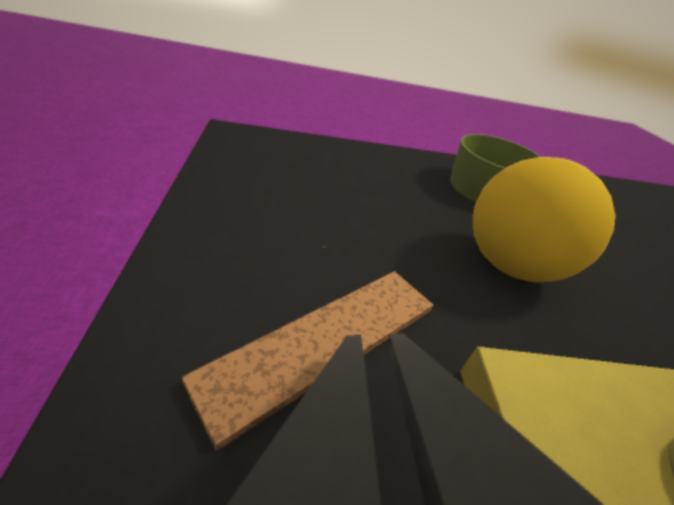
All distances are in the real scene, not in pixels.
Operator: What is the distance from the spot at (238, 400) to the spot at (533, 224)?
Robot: 14.4 centimetres
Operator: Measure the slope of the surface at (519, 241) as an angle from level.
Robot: 89 deg
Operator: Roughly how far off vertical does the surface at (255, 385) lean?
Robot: 90 deg
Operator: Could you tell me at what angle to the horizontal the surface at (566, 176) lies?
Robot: 21 deg
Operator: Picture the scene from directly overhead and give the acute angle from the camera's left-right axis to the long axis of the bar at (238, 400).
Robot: 39 deg
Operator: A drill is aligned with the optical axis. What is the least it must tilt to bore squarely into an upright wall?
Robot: 39 deg
